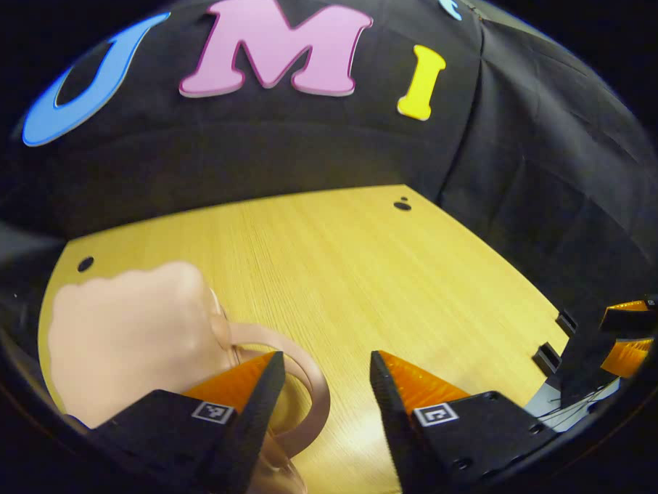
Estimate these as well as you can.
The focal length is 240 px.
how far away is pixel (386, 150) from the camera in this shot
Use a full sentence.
Pixel (386, 150) sits 23.3 inches from the camera.
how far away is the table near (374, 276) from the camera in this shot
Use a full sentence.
The table near (374, 276) sits 16.0 inches from the camera.
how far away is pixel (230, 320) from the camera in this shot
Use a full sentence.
Pixel (230, 320) sits 11.8 inches from the camera.
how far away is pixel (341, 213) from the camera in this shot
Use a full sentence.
Pixel (341, 213) sits 22.5 inches from the camera.
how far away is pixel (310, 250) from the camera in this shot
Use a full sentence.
Pixel (310, 250) sits 17.5 inches from the camera.
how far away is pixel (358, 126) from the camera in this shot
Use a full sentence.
Pixel (358, 126) sits 19.4 inches from the camera.
